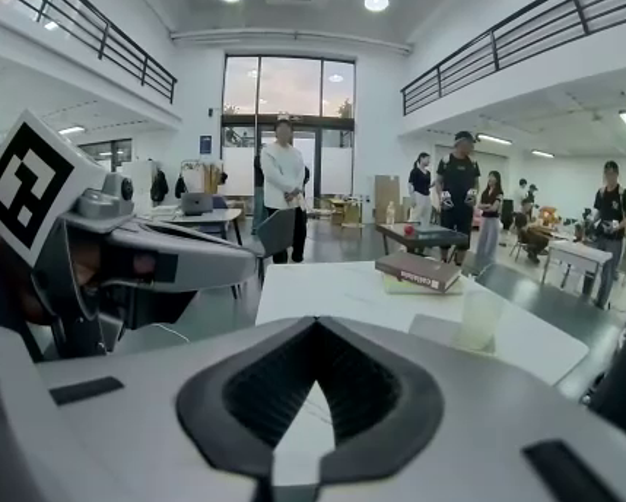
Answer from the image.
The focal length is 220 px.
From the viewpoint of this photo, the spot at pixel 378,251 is 3.8 metres away.
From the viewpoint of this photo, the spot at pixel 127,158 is 5.0 metres away.
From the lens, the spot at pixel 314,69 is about 5.0 metres away.
